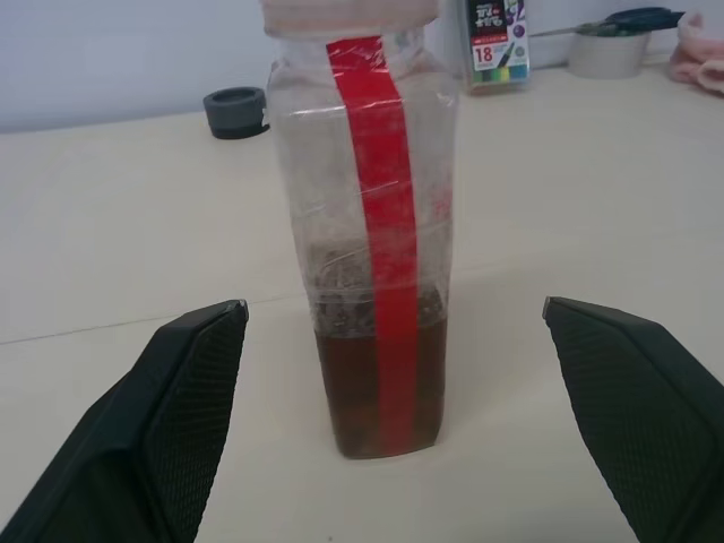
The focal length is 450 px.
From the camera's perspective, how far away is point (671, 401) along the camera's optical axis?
6.3 centimetres

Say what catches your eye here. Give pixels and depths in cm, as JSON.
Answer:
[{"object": "drink", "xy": [384, 391], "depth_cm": 14.6}, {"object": "bottle", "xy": [368, 227], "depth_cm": 11.5}]

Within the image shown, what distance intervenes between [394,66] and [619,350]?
75 millimetres

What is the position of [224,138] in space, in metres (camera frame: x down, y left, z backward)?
(-0.143, 0.149, -0.472)

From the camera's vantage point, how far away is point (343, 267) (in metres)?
0.121

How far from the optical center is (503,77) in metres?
0.515

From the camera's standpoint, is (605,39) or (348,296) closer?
(348,296)

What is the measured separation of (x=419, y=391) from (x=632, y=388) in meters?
0.084

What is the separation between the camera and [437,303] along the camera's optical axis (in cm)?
13.3

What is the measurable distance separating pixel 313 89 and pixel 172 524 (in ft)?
0.284

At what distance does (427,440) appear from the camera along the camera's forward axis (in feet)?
0.546

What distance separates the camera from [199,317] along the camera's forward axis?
85 mm

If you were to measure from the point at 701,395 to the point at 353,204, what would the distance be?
7.8 cm

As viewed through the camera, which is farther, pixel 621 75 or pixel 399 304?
pixel 621 75

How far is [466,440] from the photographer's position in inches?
6.82

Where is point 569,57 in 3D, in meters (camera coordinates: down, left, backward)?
(-0.281, -0.266, -0.577)

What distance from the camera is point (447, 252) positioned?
133 mm

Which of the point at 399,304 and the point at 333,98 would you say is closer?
the point at 333,98
